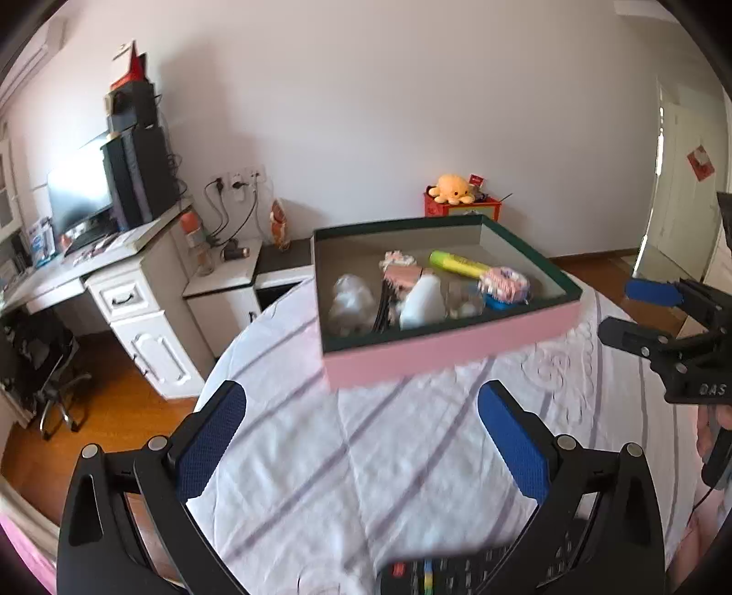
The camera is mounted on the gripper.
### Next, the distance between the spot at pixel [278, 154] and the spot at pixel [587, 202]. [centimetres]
about 205.8 centimetres

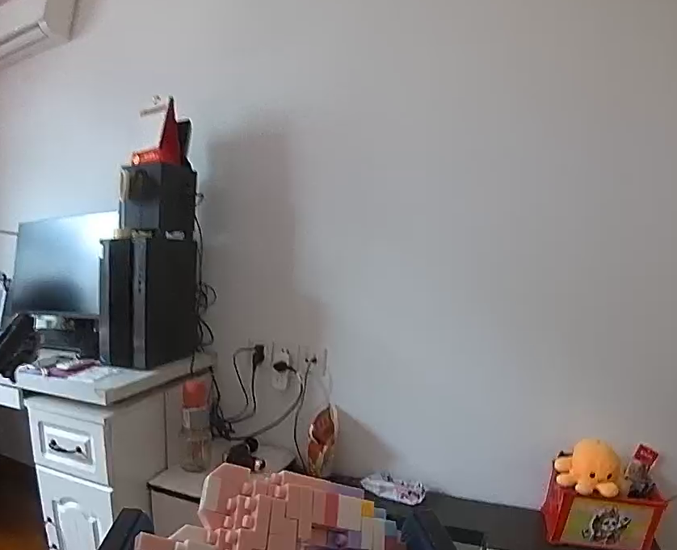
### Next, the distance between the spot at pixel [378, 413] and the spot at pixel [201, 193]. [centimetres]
about 90.5 centimetres

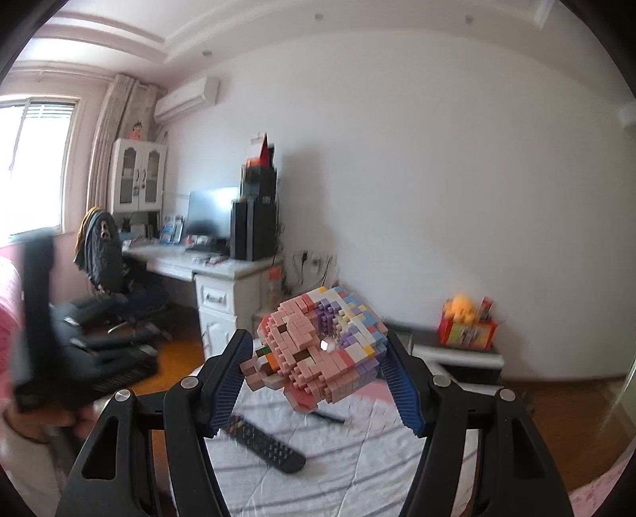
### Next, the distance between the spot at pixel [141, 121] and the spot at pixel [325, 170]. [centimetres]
about 216.3 centimetres

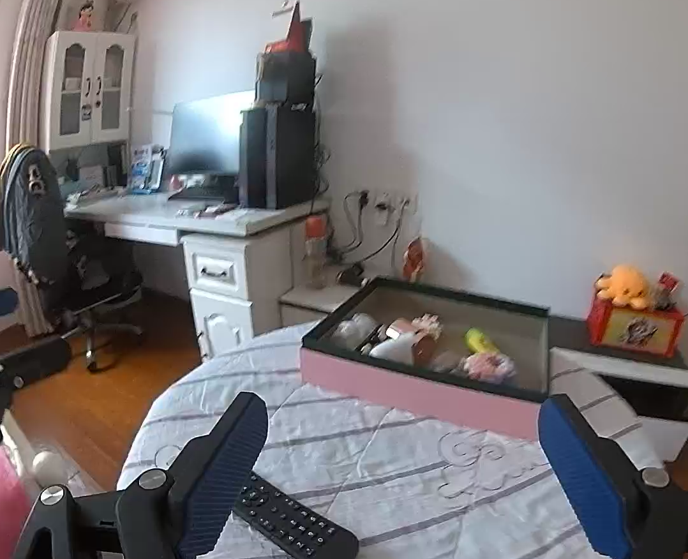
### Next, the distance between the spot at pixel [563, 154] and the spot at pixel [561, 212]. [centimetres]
about 21.4 centimetres

